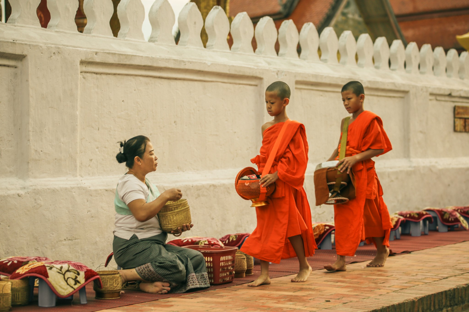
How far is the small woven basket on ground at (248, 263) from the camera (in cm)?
1073.4
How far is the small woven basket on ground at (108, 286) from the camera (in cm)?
855.5
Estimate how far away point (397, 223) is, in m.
15.05
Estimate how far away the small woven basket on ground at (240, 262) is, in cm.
1039.1
